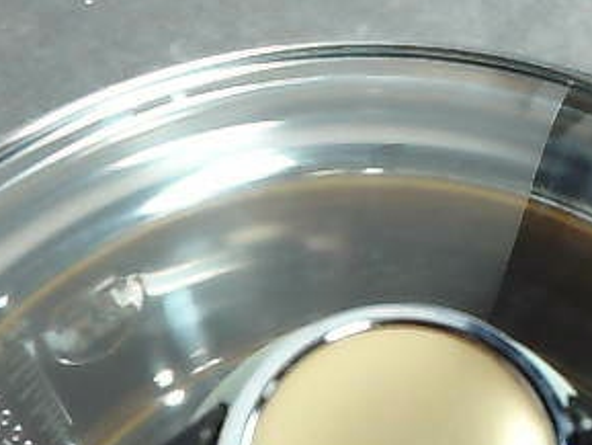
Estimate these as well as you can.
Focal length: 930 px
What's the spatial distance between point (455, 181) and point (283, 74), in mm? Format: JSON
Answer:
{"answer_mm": 44}
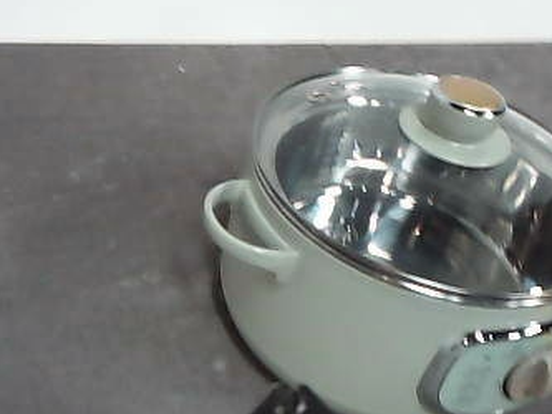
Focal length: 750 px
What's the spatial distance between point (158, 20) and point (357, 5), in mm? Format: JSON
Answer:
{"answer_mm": 241}
